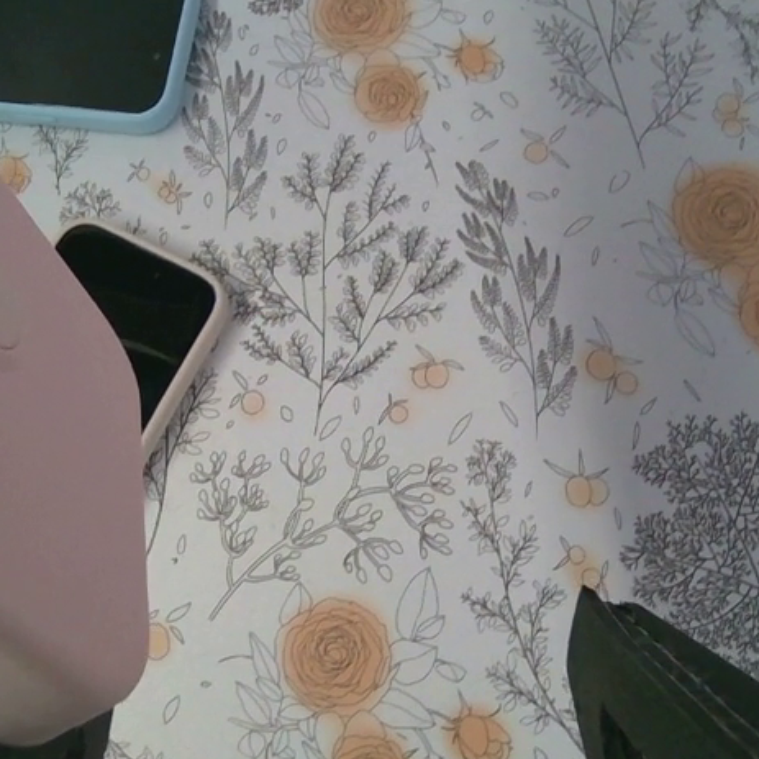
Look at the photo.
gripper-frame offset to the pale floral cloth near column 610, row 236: Right by 9.6 centimeters; up by 1.3 centimeters; forward by 20.1 centimeters
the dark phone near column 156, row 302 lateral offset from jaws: Left by 7.6 centimeters
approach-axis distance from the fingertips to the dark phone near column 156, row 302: 18.2 centimeters
